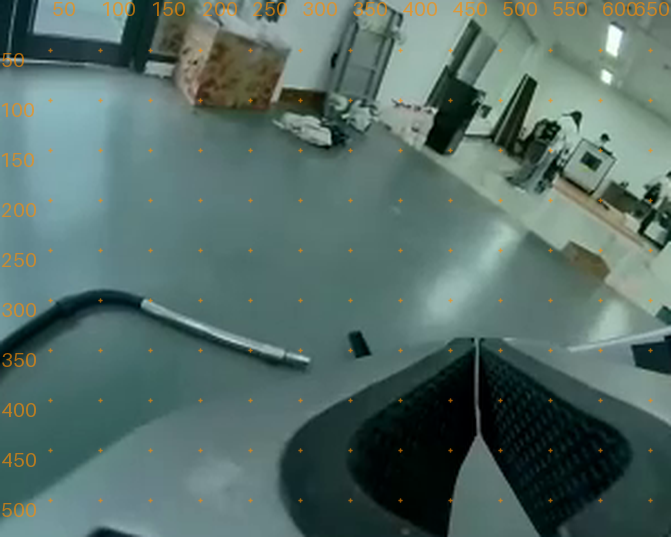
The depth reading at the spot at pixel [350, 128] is 2.80 m.
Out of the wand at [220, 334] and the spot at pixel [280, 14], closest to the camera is the wand at [220, 334].
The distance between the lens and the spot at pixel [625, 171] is 4.56 m.
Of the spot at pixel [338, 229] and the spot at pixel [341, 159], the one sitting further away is the spot at pixel [341, 159].
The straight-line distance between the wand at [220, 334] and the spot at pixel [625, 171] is 6.86 m.
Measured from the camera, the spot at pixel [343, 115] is 2.69 m away.
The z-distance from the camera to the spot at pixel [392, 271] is 1.53 m.
